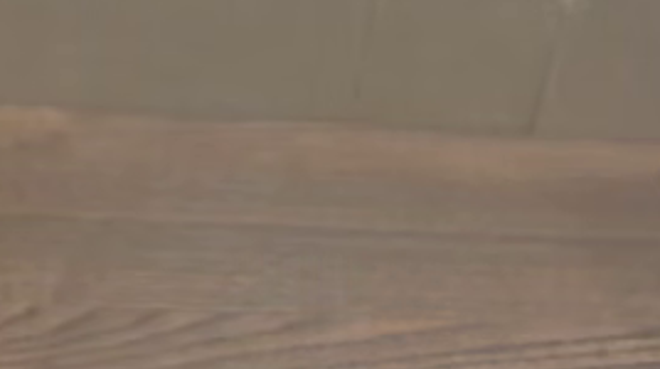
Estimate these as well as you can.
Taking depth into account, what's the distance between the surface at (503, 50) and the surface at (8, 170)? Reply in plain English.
The surface at (503, 50) and the surface at (8, 170) sit about 382 millimetres from each other.
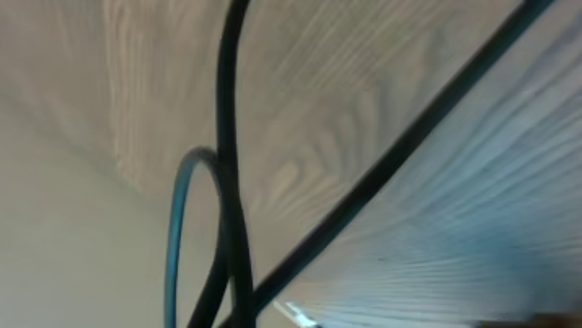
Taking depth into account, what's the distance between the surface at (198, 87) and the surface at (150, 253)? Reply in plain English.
The surface at (198, 87) and the surface at (150, 253) sit about 486 millimetres from each other.
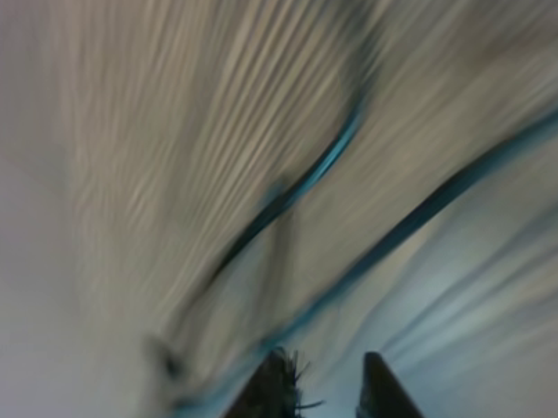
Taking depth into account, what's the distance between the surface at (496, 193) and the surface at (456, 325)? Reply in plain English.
The surface at (496, 193) and the surface at (456, 325) sit about 72 millimetres from each other.
